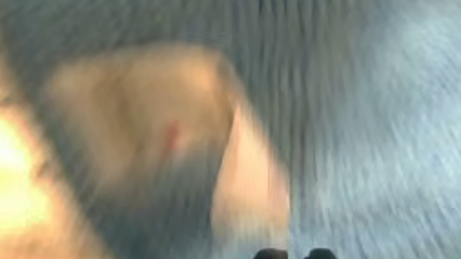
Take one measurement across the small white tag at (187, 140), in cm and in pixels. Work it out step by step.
Actual span ≈ 2.9 cm
Edges: (103, 184), (250, 108)
Span in the image = √((250 − 103)² + (184 − 108)²) = 165 px
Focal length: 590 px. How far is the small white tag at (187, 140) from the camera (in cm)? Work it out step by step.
Distance = focal length × actual span / span in the image = 590 × 2.9 / 165 = 10.4 cm
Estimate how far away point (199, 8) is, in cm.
9.5
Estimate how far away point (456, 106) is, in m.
0.112
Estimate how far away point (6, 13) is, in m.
0.090
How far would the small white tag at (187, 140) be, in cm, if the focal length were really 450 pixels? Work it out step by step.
Distance = focal length × actual span / span in the image = 450 × 2.9 / 165 = 7.9 cm
